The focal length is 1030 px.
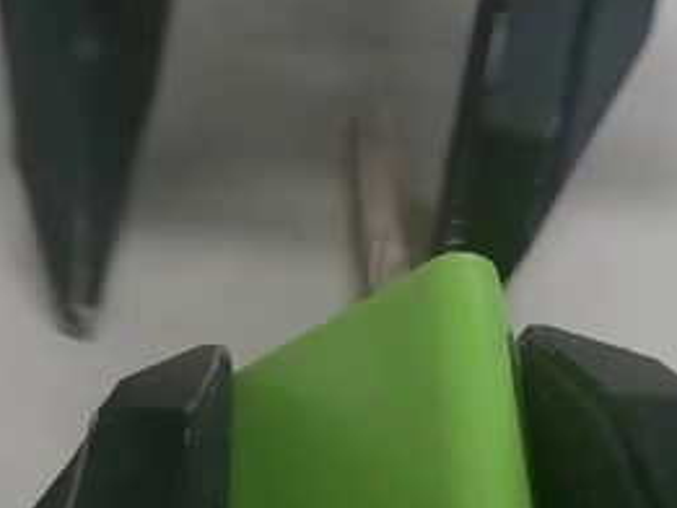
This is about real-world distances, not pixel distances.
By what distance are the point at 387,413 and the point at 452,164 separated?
0.101ft

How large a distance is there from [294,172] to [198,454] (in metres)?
0.055

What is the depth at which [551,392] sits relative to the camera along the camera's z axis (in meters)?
0.083

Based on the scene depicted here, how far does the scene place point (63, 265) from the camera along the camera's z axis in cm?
10.8

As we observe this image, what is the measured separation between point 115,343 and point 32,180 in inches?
0.77

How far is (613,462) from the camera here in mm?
71

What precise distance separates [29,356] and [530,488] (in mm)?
55

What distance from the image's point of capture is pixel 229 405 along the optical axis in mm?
92

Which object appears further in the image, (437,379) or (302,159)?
(302,159)

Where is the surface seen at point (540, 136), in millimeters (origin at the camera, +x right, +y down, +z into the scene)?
(19, -11, 101)

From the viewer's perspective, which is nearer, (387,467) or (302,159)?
(387,467)

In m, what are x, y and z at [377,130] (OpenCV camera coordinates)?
(0.005, -0.015, 0.126)

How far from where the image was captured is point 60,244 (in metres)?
0.108

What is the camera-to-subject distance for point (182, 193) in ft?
0.396

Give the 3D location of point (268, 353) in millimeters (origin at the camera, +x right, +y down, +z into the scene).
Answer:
(-7, 10, 103)

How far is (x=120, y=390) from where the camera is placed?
3.06 inches

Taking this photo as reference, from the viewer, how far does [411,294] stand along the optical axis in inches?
3.64

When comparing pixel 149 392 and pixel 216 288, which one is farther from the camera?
pixel 216 288

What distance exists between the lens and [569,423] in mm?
79
